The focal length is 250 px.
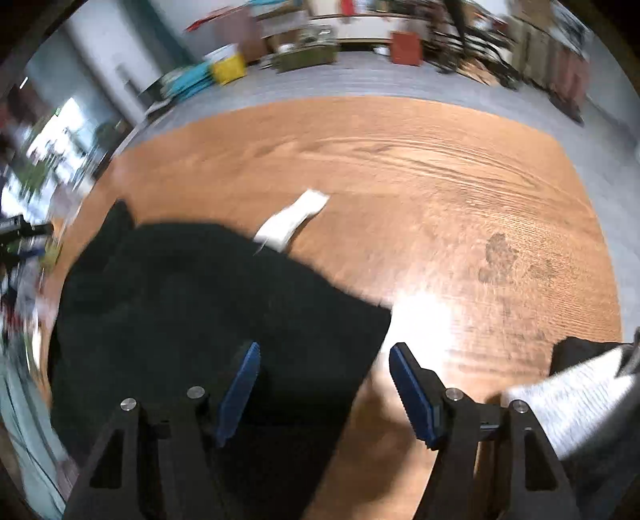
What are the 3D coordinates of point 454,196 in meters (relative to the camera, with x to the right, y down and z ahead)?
(0.134, -0.084, 0.212)

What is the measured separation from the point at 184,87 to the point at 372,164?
247.7 cm

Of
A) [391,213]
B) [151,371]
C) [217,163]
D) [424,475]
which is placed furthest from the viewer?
[217,163]

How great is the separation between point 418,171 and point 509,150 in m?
0.161

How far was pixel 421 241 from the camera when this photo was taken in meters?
0.200

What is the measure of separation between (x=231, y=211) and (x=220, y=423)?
0.796 ft

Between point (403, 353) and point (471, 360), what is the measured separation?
9.5cm

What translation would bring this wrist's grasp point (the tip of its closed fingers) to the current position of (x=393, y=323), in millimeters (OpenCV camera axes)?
(53, -3, 50)

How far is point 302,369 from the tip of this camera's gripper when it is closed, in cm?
3.5

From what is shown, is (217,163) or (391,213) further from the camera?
(217,163)

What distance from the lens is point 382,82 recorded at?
1.071m

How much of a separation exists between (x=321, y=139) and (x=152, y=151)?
42.2cm

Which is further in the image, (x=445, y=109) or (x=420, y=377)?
(x=445, y=109)

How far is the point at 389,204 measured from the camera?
0.222m

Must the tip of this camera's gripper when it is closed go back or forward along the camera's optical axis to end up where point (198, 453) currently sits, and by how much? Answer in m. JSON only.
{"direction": "back", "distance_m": 0.081}

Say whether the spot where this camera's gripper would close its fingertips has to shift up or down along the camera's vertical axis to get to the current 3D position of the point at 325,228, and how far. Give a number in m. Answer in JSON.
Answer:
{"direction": "up", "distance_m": 0.084}

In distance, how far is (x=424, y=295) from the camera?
0.182m

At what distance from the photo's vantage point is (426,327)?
17.2 centimetres

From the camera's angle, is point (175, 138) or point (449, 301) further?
point (175, 138)

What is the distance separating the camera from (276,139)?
302 mm

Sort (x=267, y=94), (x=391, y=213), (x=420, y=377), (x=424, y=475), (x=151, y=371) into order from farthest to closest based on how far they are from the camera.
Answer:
(x=267, y=94) > (x=391, y=213) > (x=151, y=371) > (x=424, y=475) > (x=420, y=377)

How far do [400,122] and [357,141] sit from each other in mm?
76

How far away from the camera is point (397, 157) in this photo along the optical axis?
9.69 inches

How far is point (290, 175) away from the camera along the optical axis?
264mm

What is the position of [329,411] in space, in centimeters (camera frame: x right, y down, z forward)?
(0.6, 8.7, 14.9)

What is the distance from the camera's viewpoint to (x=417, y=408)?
0.077m

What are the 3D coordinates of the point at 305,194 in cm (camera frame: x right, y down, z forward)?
(-1.5, -8.8, 24.4)
